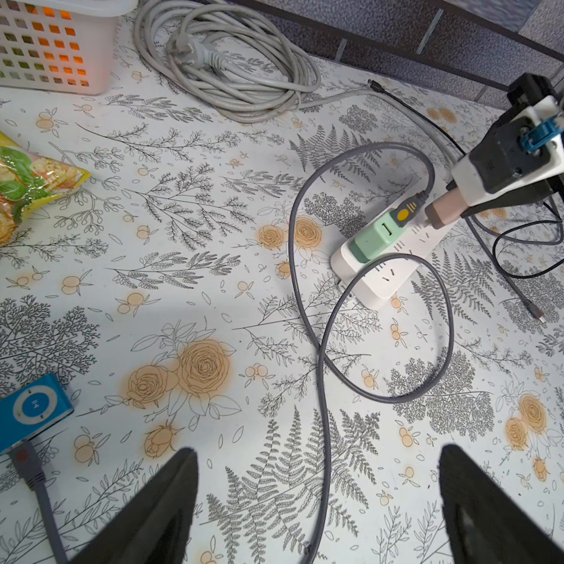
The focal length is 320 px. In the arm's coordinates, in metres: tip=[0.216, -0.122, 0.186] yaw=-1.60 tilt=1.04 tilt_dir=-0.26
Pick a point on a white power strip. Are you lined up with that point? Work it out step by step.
White power strip: pixel (380, 285)
Where the gripper would land, going straight down: (231, 469)
Offset right in the picture ≈ 0.127 m
Offset up in the picture ≈ 0.156 m
Picture right, in the arm's axes = (cos(yaw), sin(yaw)) = (cos(-1.60), sin(-1.60)) = (-0.029, -1.000)
Picture up, in the arm's axes = (-sin(yaw), cos(yaw)) = (1.000, -0.029)
Move = offset right × picture right + offset up × picture up = 0.127 × (-0.029, -1.000) + 0.156 × (1.000, -0.029) = (0.152, -0.132) m
Target = tip + move = (0.216, -0.122) + (0.152, -0.132) = (0.368, -0.254) m
Length of the move = √(0.152² + (-0.132)²) = 0.201 m
Lined up (within 0.02 m)? 0.201 ≥ 0.02, so no
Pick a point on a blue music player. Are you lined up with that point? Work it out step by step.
Blue music player: pixel (26, 412)
Where the gripper would land, going straight down: (231, 469)
Offset right in the picture ≈ -0.134 m
Offset up in the picture ≈ 0.028 m
Picture right, in the arm's axes = (cos(yaw), sin(yaw)) = (cos(-1.60), sin(-1.60)) = (-0.029, -1.000)
Picture up, in the arm's axes = (-sin(yaw), cos(yaw)) = (1.000, -0.029)
Move = offset right × picture right + offset up × picture up = -0.134 × (-0.029, -1.000) + 0.028 × (1.000, -0.029) = (0.032, 0.133) m
Target = tip + move = (0.216, -0.122) + (0.032, 0.133) = (0.248, 0.011) m
Length of the move = √(0.032² + 0.133²) = 0.137 m
Lined up (within 0.02 m)? 0.137 ≥ 0.02, so no
